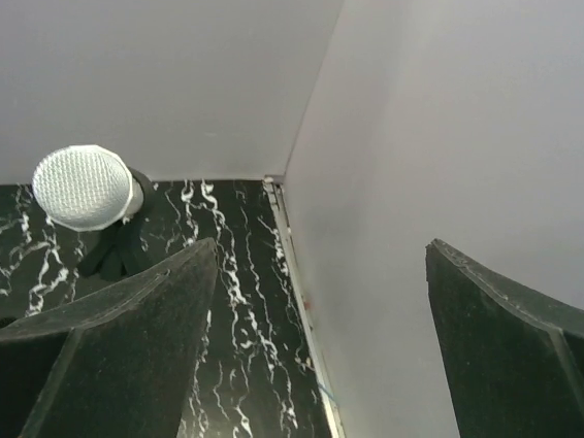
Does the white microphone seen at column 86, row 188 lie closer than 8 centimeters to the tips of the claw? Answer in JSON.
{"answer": false}
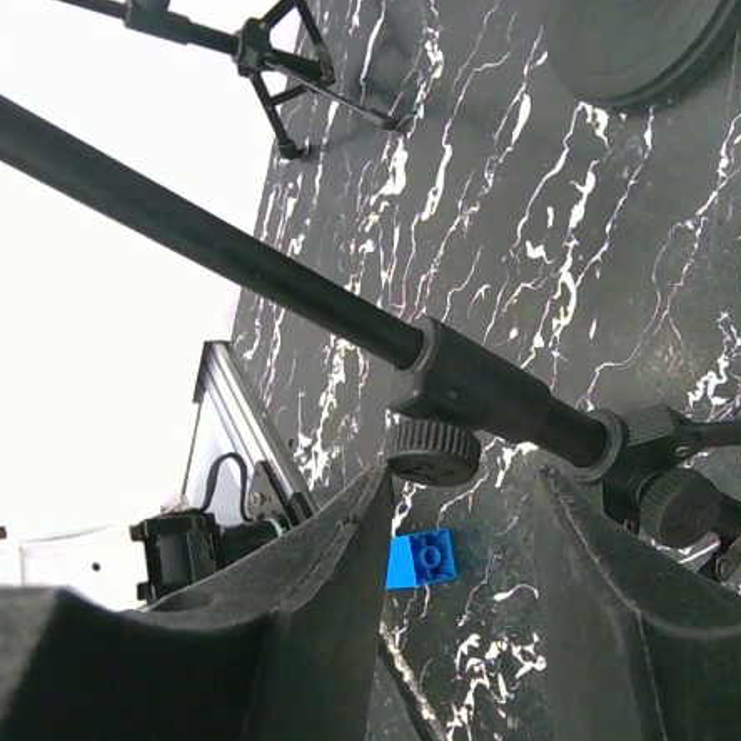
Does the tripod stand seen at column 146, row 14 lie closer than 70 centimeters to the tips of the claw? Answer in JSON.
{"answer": true}
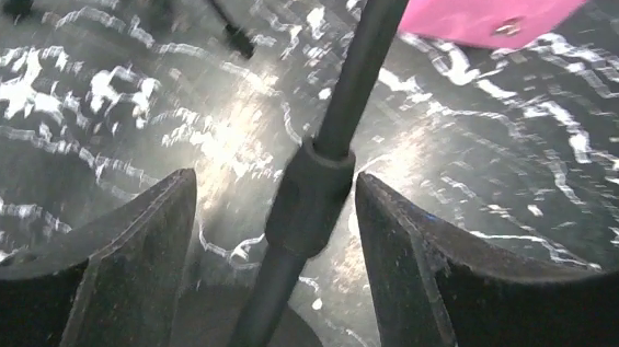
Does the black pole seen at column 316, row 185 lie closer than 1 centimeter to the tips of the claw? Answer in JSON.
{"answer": false}
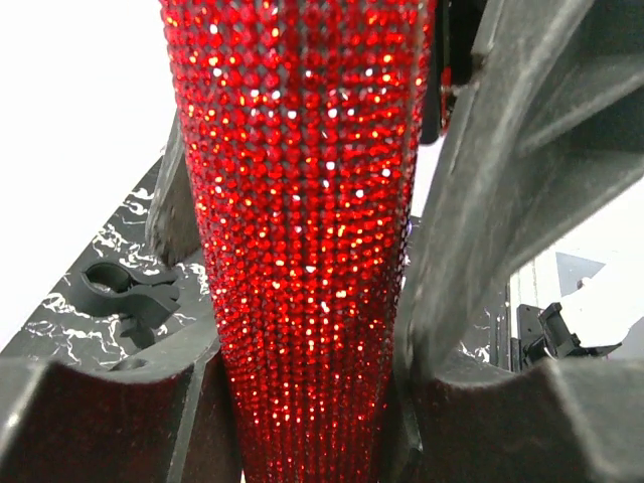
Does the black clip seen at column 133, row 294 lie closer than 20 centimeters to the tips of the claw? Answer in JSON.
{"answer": false}
